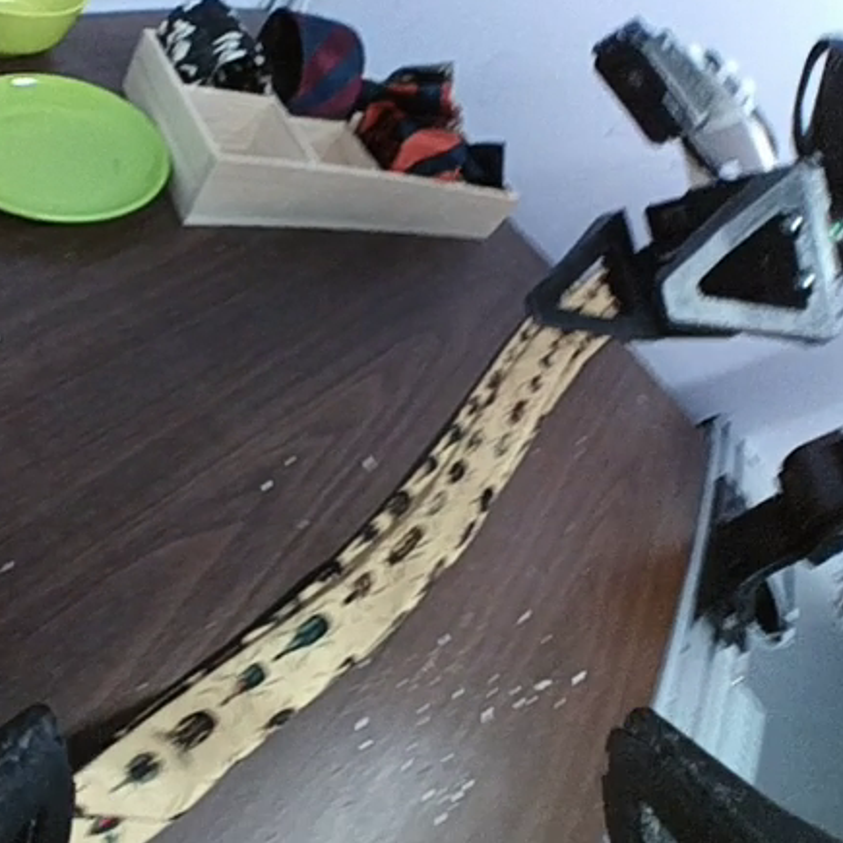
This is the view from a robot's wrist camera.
Sliding the green plate at (47,146) straight sideways out of the frame, which way is the longer trip, right or left? Answer: right
Would the fabric at (214,53) be cut away before the middle if you cropped the photo bit by bit from its left side? Answer: yes
